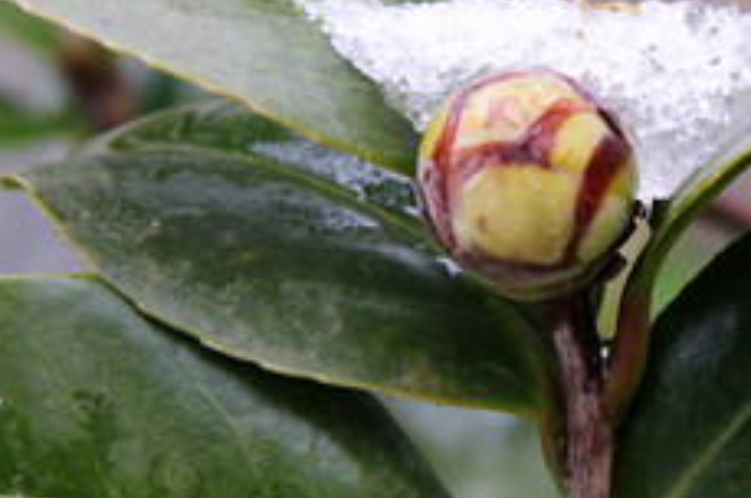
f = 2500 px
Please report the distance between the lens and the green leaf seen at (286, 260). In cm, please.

20.3 centimetres.

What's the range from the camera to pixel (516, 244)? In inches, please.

7.3 inches.

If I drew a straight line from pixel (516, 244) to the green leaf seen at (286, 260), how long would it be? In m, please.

0.027 metres.

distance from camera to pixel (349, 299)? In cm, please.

20.1 centimetres.

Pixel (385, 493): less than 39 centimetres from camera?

Yes.

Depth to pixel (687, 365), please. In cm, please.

20.5 centimetres.

